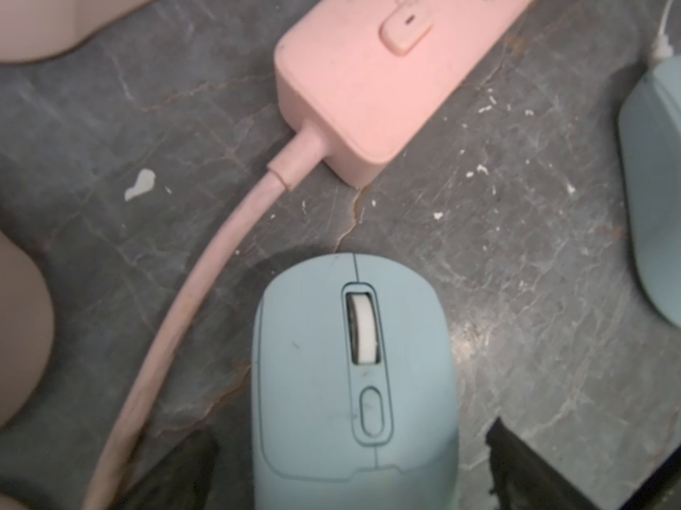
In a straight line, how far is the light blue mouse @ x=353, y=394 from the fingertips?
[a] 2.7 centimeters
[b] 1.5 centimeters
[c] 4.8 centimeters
a
